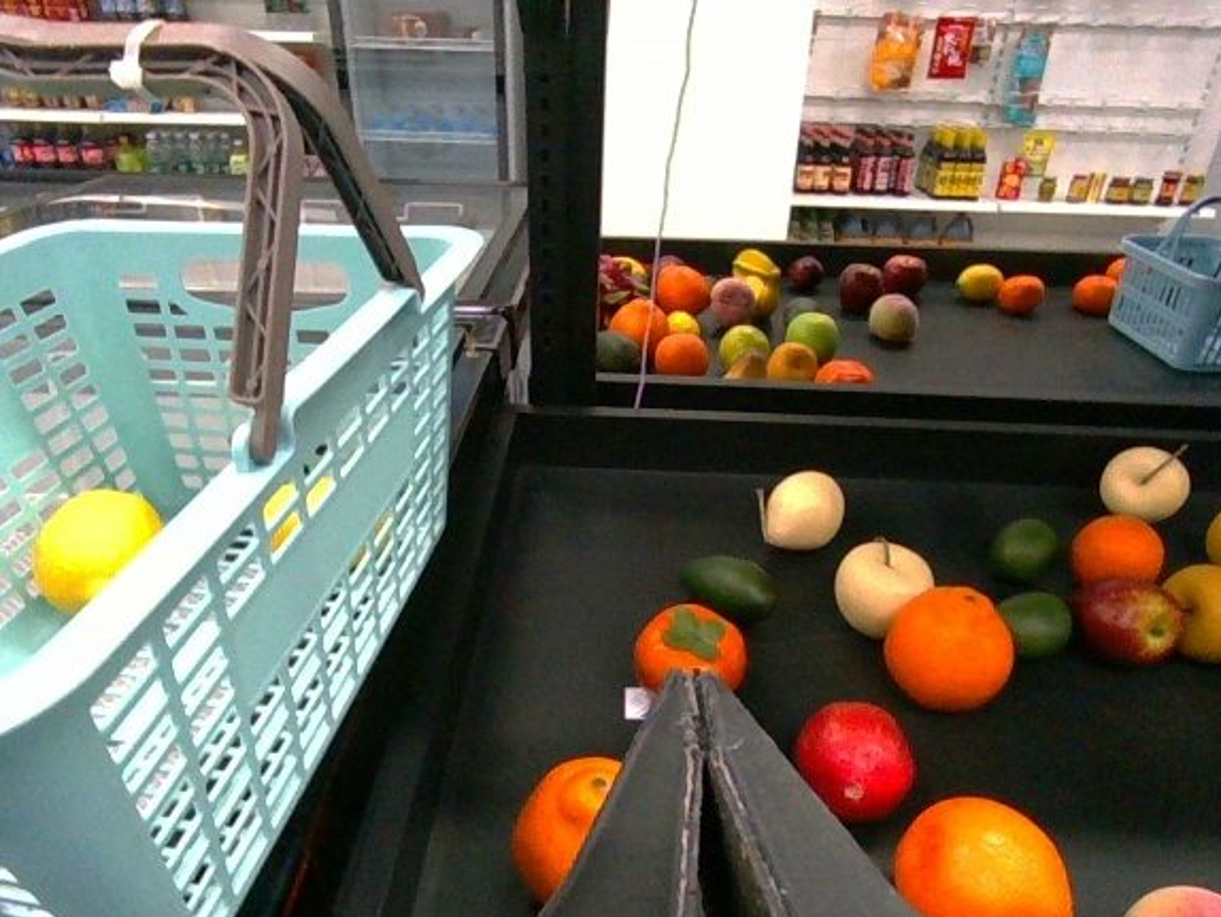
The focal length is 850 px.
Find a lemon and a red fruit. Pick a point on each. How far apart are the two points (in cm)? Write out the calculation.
Lemon: pixel (96, 545), depth ~ 45.5 cm
Red fruit: pixel (856, 758), depth ~ 55.1 cm
Offset across the image ~ 46.0 cm
Depth offset = 55.1 - 45.5 = 9.6 cm
Distance = sqrt(offset across the image**2 + depth offset**2) = sqrt(46.0**2 + 9.6**2) = 47.0 cm
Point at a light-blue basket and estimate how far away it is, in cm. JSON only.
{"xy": [207, 703], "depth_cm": 28.1}
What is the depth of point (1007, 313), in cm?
158.1
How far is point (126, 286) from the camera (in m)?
0.51
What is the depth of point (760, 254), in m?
1.69
